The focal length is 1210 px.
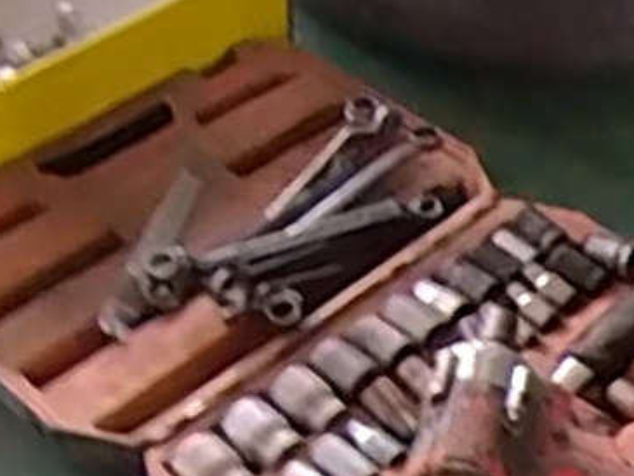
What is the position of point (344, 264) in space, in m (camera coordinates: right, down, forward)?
(0.020, 0.019, 0.862)

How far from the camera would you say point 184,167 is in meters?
0.94

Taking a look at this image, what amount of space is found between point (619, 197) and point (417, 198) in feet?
0.63

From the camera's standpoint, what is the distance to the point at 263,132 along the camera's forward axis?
98.8 centimetres

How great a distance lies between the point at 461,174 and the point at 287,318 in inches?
8.25

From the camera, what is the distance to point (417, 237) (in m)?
0.88

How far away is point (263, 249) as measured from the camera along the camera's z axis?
0.86 meters

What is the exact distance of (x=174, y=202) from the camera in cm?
88.9

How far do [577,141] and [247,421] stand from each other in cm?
39.5

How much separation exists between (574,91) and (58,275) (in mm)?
463

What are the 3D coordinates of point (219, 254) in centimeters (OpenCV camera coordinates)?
(-6.6, 1.2, 85.5)

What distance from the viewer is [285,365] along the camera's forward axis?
792 mm

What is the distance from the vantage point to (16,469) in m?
0.82

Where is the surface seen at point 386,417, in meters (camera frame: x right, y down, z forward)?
(0.044, 0.114, 0.761)

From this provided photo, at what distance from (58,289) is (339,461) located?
25.2cm

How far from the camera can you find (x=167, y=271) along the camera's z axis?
2.754 feet

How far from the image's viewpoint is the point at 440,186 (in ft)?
3.04

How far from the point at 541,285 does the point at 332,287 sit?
0.482 feet
